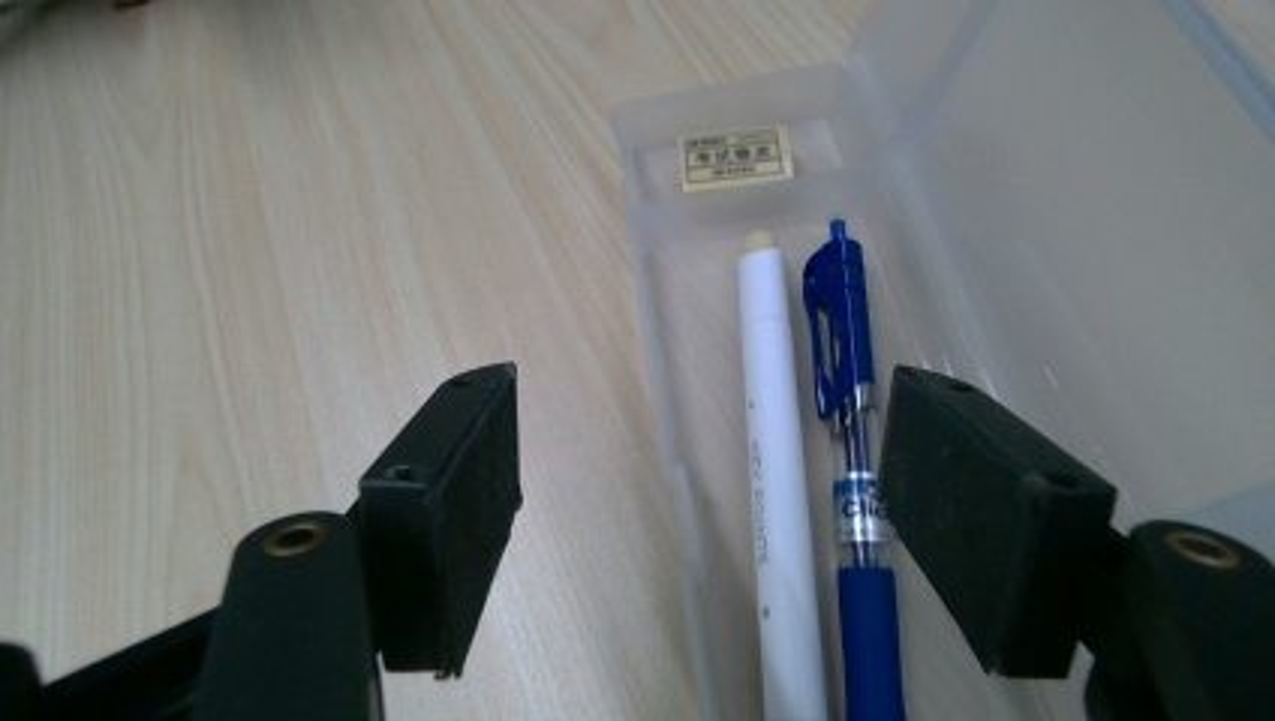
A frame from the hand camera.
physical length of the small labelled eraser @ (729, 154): 3.1 centimetres
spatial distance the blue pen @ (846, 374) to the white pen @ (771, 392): 1.9 centimetres
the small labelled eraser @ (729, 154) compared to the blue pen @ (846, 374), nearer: the blue pen
